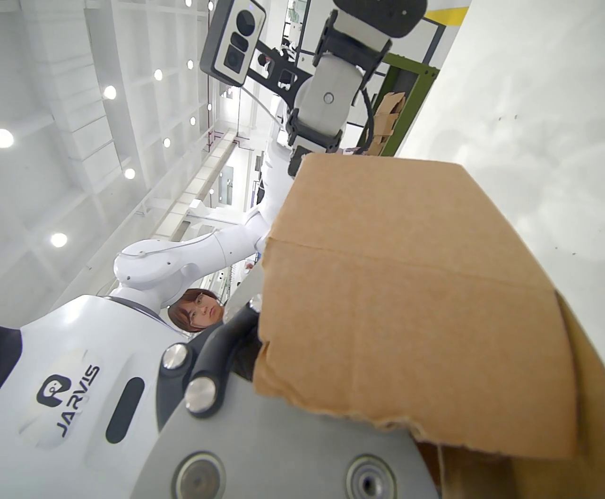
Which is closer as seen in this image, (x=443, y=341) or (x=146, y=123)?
(x=443, y=341)

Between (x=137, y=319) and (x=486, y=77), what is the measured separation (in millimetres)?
608

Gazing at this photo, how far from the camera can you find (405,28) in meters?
0.13

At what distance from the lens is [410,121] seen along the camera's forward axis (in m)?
0.71

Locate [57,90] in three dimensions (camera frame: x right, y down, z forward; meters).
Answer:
(-3.566, -2.235, 3.120)

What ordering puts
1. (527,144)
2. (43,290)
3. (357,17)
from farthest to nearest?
(43,290) > (527,144) > (357,17)

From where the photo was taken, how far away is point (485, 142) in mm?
277

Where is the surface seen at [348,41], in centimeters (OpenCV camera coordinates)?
(4.1, -14.0, 15.4)

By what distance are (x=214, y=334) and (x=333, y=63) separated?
7.97 inches

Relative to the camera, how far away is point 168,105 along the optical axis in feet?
17.29

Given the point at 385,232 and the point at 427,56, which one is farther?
the point at 427,56

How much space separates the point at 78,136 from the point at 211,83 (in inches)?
167.86

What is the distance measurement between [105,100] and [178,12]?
2750 millimetres

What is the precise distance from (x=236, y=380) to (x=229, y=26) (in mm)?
239

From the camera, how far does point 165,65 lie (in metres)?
4.85

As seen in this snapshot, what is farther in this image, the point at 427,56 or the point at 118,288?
the point at 427,56

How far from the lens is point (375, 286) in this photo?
0.06 meters

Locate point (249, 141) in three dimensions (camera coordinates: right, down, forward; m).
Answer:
(-1.279, -2.843, 6.742)

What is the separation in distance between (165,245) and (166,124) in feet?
20.68

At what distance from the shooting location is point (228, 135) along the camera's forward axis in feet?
22.77

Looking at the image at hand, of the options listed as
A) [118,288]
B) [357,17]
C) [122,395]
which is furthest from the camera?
[118,288]

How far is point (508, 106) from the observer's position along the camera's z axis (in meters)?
0.25

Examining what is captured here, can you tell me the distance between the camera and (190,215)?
19.578 ft
